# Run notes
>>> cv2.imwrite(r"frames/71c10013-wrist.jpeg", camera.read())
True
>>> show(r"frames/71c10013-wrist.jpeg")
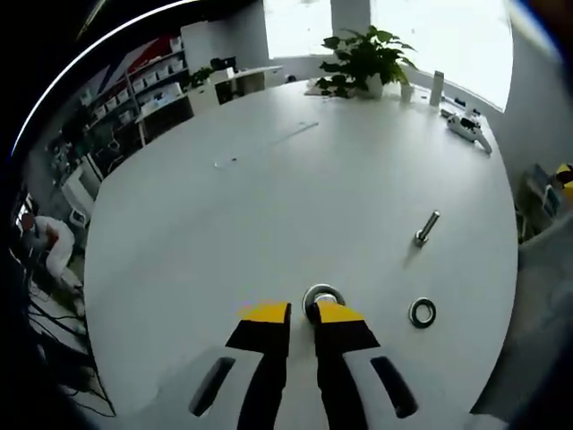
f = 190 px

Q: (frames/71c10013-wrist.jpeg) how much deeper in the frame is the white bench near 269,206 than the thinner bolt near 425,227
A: about 8.5 cm
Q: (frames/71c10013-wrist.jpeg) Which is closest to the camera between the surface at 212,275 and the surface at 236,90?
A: the surface at 212,275
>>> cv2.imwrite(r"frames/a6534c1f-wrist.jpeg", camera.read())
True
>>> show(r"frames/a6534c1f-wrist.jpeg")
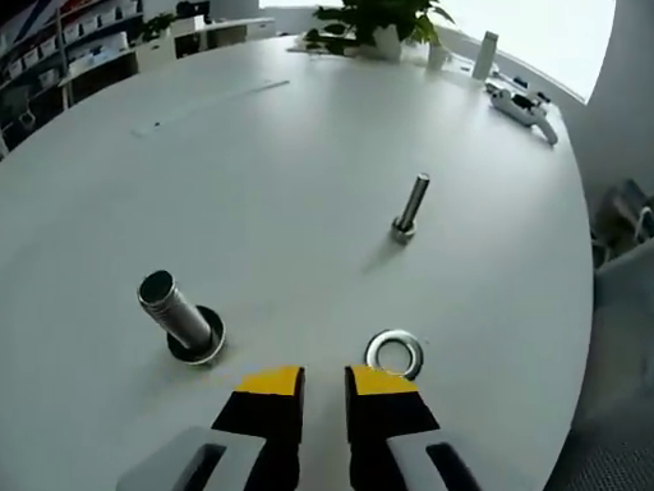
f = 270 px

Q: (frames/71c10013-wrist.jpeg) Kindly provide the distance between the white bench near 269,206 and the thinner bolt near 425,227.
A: about 21.8 cm
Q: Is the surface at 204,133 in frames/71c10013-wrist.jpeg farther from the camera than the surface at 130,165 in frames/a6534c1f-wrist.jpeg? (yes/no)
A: yes
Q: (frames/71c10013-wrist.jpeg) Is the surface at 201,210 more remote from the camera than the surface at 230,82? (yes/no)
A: no
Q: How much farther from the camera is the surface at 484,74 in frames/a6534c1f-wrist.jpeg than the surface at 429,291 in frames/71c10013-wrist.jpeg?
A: 60.0 cm
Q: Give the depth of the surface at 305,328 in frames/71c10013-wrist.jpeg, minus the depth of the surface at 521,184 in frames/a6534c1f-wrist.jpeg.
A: -13.1 cm
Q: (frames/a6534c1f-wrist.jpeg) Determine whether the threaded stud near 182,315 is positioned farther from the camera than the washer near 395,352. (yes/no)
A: no
